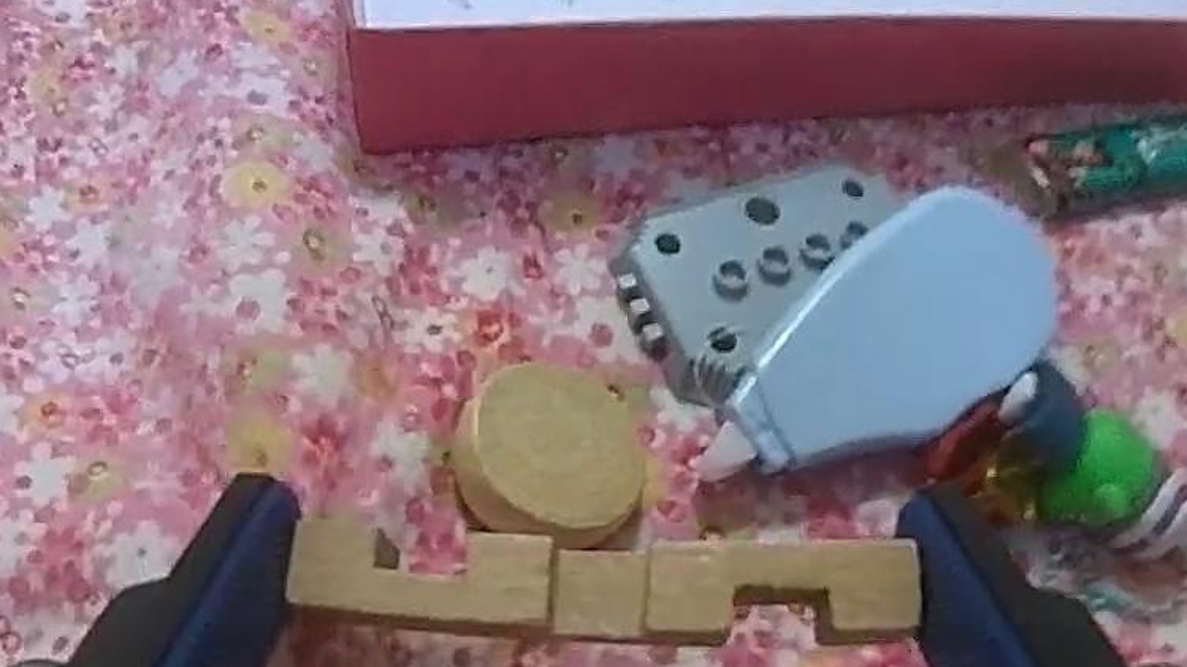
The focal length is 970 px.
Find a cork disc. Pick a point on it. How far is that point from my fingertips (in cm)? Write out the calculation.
Where the fingertips would meet: at (592, 491), depth ≈ 13.1 cm
Cork disc: at (549, 444), depth ≈ 15.6 cm
Forward = object depth - fingertip depth = 15.6 - 13.1 = 2.5 cm
Right of the fingertips ≈ -0.7 cm
Down from the fingertips ≈ -0.1 cm
Total distance = sqrt(forward^2 + right^2 + down^2) = sqrt(2.5^2 + (-0.7)^2 + (-0.1)^2) = 2.6 cm
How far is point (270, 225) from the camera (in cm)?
19.0
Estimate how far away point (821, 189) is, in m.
0.20
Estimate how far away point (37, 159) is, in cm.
20.0
